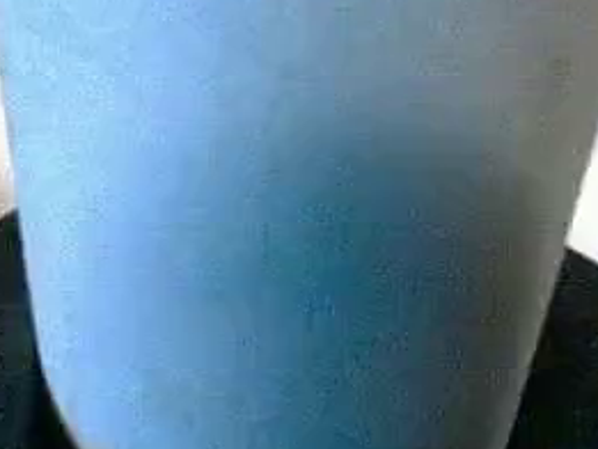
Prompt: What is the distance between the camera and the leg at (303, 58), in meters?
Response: Estimated at 0.049 meters.

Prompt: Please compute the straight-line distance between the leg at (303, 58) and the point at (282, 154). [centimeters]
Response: Best guess: 0.6 centimeters.

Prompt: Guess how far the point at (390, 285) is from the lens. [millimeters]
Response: Somewhere near 58 millimeters.

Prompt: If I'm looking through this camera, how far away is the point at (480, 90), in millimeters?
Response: 52 millimeters from the camera.

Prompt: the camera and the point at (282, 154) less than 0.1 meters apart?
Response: Yes.

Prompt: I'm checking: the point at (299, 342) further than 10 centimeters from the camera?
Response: No.

